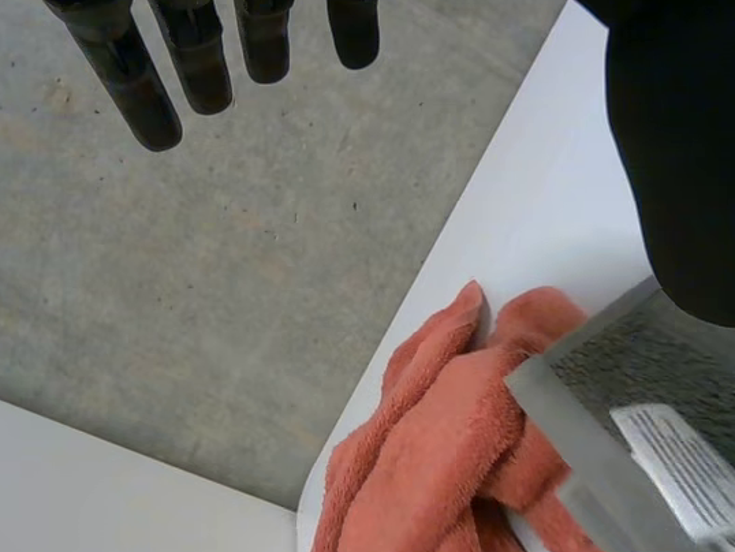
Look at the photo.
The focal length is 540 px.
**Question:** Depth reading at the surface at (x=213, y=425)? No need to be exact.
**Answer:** 620 mm.

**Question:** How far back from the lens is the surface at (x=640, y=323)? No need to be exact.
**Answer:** 219 mm.

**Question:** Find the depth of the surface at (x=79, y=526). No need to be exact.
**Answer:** 474 mm.

